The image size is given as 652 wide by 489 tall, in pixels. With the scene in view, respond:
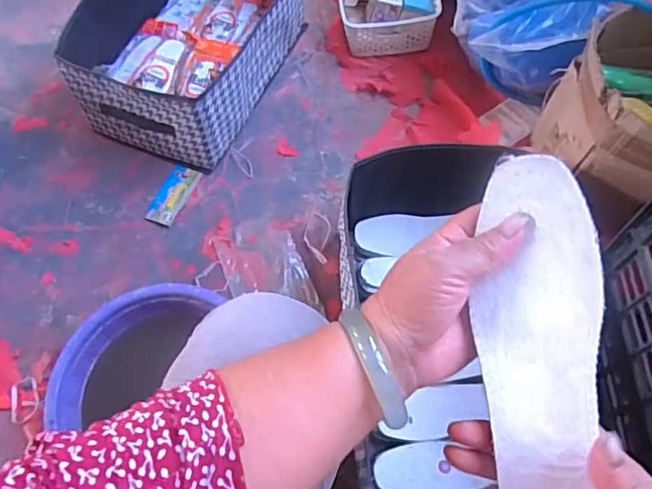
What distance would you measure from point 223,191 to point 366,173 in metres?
0.307

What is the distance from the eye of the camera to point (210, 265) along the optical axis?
91.7 cm

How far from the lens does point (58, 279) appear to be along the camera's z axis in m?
0.920

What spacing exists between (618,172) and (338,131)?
482 millimetres

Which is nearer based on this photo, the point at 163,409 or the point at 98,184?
the point at 163,409

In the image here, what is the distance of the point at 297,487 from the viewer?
0.296 meters

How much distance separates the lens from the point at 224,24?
43.64 inches

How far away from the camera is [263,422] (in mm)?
288

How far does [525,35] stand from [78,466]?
91.2cm

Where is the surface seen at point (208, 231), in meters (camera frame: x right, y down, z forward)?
(-0.207, -0.024, 0.946)

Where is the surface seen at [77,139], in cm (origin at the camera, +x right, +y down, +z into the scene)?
(-48.7, -20.7, 104.2)

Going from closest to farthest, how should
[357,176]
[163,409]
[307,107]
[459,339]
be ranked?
[163,409] → [459,339] → [357,176] → [307,107]

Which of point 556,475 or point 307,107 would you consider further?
point 307,107

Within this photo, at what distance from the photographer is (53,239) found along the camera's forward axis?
94.9 cm

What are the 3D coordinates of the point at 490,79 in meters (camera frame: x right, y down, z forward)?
(0.303, -0.307, 1.021)

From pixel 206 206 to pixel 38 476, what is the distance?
730 millimetres

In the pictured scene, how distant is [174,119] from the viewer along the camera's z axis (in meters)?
0.899

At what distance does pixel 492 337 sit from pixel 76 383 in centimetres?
63.6

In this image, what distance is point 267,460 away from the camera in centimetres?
28.4

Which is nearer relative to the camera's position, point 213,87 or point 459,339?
point 459,339

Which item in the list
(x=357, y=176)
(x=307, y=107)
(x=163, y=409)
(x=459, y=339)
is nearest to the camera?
(x=163, y=409)

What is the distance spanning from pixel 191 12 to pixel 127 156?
13.75 inches

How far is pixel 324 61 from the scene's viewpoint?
3.706ft
